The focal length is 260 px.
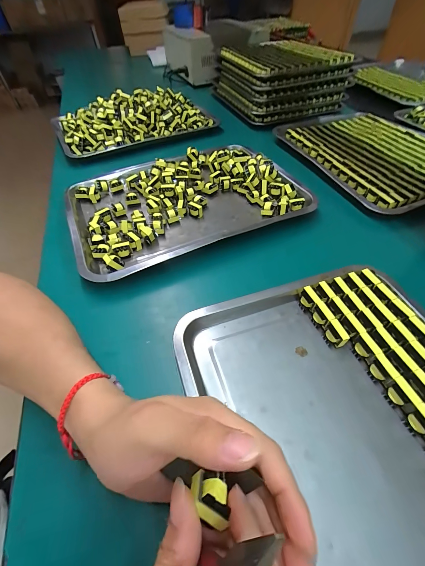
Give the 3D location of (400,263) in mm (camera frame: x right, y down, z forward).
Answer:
(314, -32, 431)

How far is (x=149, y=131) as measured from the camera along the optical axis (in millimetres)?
626

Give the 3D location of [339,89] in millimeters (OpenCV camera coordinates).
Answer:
(334, -513, 680)

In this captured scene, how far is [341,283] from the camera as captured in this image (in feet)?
1.020

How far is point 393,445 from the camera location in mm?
225

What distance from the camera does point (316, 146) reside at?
544 mm

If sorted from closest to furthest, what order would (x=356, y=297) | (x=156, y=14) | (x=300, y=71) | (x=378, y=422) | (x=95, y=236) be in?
(x=378, y=422)
(x=356, y=297)
(x=95, y=236)
(x=300, y=71)
(x=156, y=14)

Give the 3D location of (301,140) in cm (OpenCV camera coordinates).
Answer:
(19.6, -31.6, 56.9)

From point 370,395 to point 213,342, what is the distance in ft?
0.534

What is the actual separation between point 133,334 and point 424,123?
2.616ft

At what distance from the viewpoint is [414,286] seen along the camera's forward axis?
0.423m

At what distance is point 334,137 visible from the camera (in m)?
0.575

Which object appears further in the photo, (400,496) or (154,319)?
(154,319)

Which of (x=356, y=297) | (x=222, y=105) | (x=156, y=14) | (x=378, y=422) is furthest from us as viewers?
(x=156, y=14)

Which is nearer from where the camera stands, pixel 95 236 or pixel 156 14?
pixel 95 236

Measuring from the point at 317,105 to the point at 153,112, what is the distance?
1.437 feet

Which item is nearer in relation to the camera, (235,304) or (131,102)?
(235,304)

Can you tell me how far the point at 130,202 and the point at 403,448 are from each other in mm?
480

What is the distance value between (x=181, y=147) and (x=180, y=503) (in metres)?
0.672

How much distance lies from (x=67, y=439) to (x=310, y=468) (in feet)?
0.639

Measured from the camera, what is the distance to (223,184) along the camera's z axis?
18.90 inches

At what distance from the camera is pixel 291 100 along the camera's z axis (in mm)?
663

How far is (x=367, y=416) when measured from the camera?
239 mm
